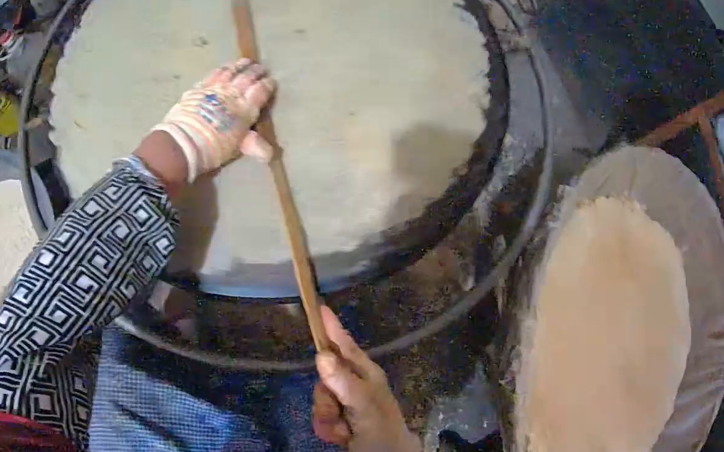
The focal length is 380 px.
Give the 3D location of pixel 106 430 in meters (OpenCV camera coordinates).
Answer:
(-0.313, 0.261, 0.348)

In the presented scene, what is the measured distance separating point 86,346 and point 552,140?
59.5cm

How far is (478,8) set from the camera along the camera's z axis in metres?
0.481

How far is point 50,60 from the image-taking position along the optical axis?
41.4 cm

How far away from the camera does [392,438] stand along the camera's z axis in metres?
0.314

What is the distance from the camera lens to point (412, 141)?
1.424ft

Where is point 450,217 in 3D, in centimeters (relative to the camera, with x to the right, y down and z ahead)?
(10.3, -1.1, 43.4)

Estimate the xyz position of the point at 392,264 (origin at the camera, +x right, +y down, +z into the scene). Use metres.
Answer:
(0.034, 0.041, 0.412)

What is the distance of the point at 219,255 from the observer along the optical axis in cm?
37.9

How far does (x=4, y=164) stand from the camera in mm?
575

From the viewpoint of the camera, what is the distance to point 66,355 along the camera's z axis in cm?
18.1

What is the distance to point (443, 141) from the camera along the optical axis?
44.0 cm

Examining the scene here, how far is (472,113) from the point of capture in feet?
1.478
